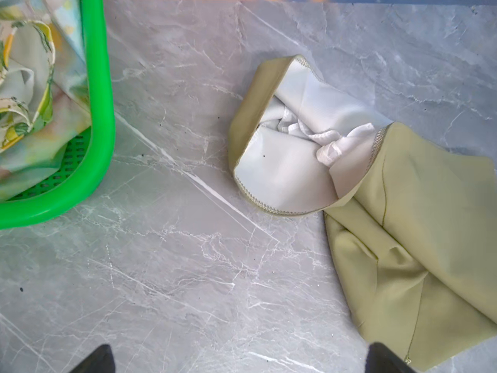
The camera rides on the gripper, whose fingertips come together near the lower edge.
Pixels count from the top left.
Prompt: Self-check: in my camera frame, up or down to aim at the green basket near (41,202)?
Response: Up

Prompt: Is the green basket left or right of the robot hand?
Response: Left

Prompt: I need the approach-axis distance from the fingertips to the green basket.
Response: 95 mm

